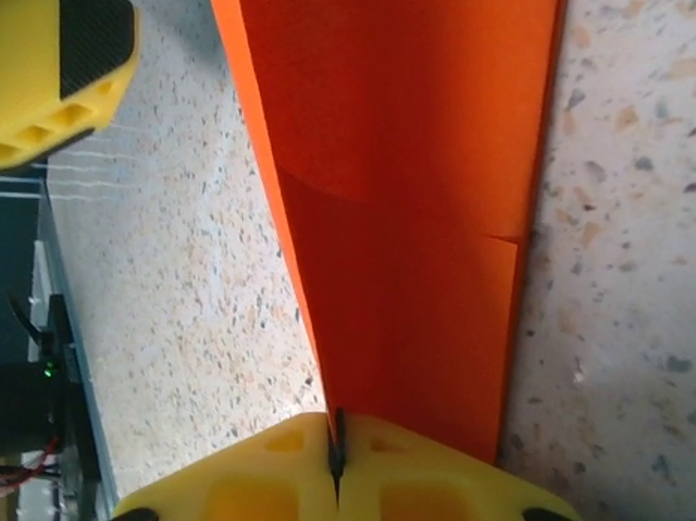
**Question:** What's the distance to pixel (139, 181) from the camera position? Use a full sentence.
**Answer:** Pixel (139, 181) has a depth from the camera of 10.4 in.

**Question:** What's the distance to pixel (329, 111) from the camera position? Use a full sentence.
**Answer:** Pixel (329, 111) has a depth from the camera of 3.7 in.

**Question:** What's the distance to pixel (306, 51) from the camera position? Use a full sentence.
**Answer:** Pixel (306, 51) has a depth from the camera of 3.7 in.

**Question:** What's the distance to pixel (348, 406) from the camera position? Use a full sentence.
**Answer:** Pixel (348, 406) has a depth from the camera of 3.7 in.

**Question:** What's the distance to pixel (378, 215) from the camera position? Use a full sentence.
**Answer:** Pixel (378, 215) has a depth from the camera of 3.7 in.

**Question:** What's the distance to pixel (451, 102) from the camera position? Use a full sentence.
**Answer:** Pixel (451, 102) has a depth from the camera of 3.4 in.

